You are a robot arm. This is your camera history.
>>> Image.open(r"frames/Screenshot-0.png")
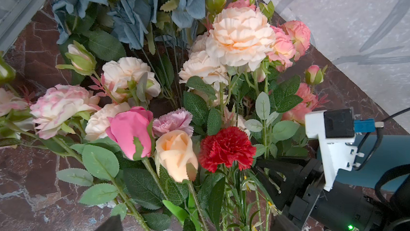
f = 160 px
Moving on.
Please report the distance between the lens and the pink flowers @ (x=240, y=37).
169 mm
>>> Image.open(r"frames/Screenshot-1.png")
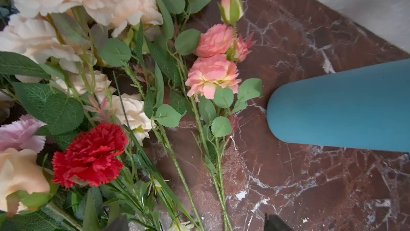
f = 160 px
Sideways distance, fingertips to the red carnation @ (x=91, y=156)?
93 mm left
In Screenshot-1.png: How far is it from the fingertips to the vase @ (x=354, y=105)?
193 mm
